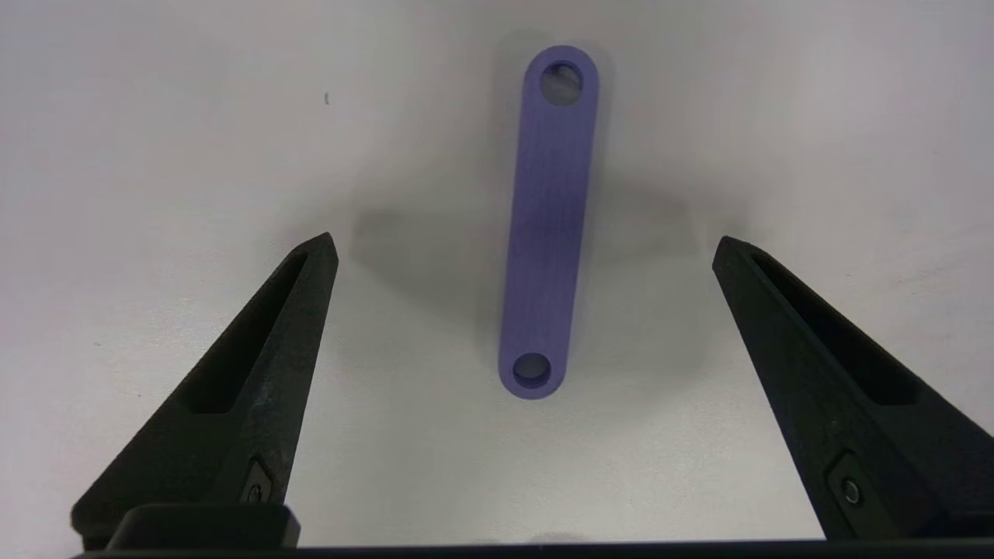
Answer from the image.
Prompt: Can you tell how far the purple plastic bar is from the camera (centimetres)?
Response: 11.8 cm

Prompt: What's the actual width across the purple plastic bar (centimetres)?
Response: 1.8 cm

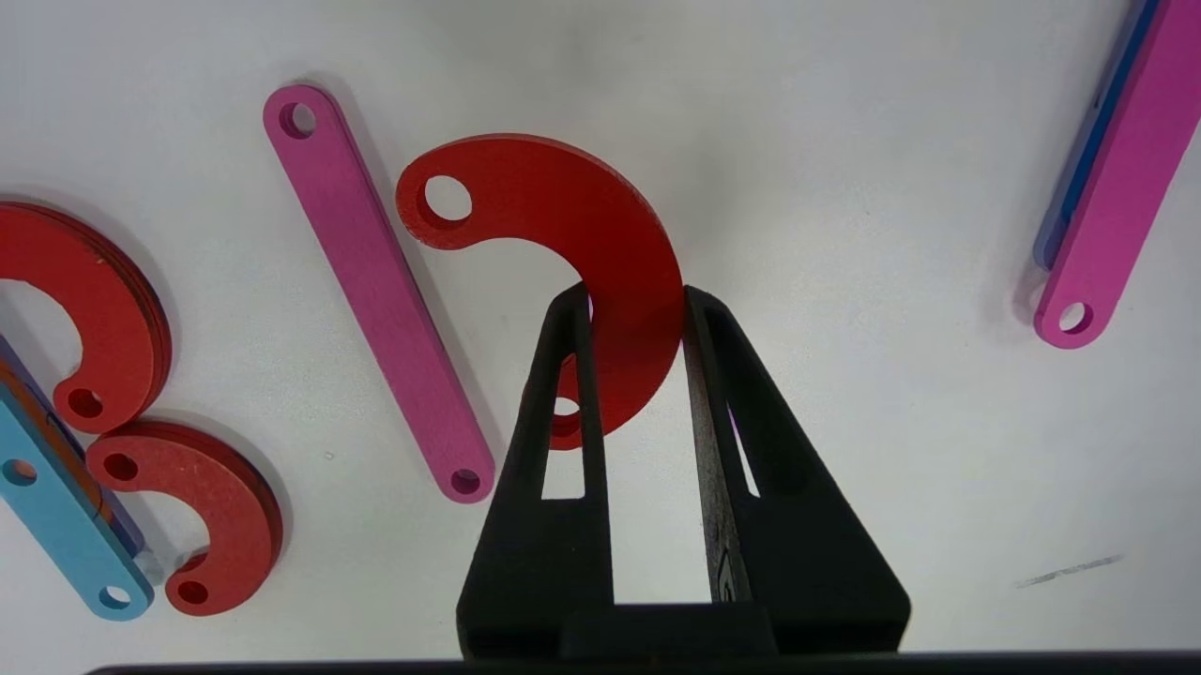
Prompt: Can you tell how far the pink straight bar near (x=319, y=153) is from the camera (centimetres)?
Response: 15.8 cm

Prompt: What's the actual width across the pink straight bar near (x=319, y=153) (centimetres)?
Response: 2.0 cm

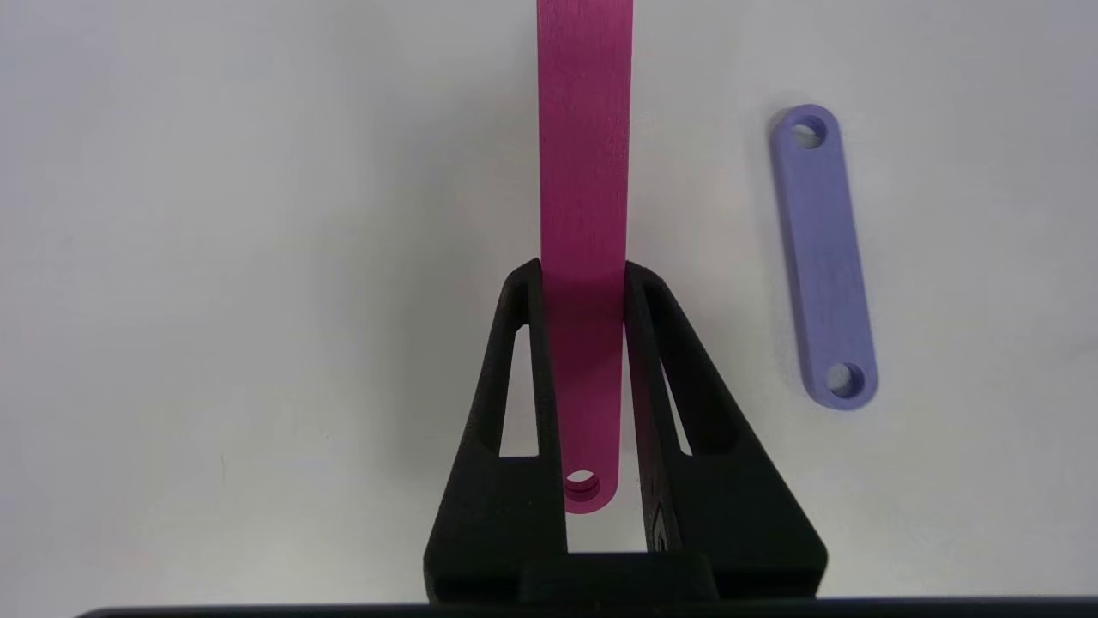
Prompt: Can you tell how far the short purple bar near (x=806, y=140) is from the camera (centimetres)?
Response: 16.5 cm

Prompt: What's the actual width across the short purple bar near (x=806, y=140) (centimetres)?
Response: 2.0 cm

